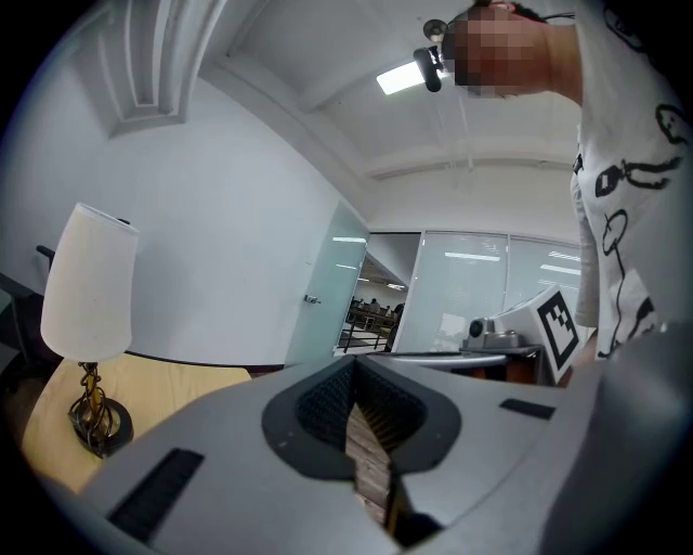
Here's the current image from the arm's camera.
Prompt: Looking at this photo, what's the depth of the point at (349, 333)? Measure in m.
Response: Around 3.278 metres

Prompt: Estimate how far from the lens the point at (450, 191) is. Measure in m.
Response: Around 2.075 metres

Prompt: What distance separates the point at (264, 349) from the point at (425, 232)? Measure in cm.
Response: Around 254.7 centimetres

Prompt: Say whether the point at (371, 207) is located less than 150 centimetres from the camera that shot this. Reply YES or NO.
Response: NO

